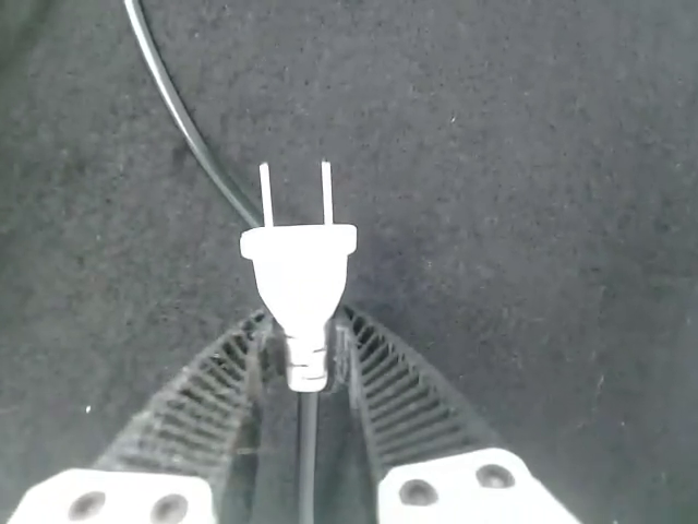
Between the surface at (x=300, y=66) and the two-prong plug at pixel (x=297, y=263), the lens is nearest to the two-prong plug at pixel (x=297, y=263).
In camera coordinates, the surface at (x=357, y=263) has a depth of six inches.
Along the camera's viewing axis, the surface at (x=572, y=459) is six inches out.
The camera is separated from the surface at (x=672, y=338) by six inches.
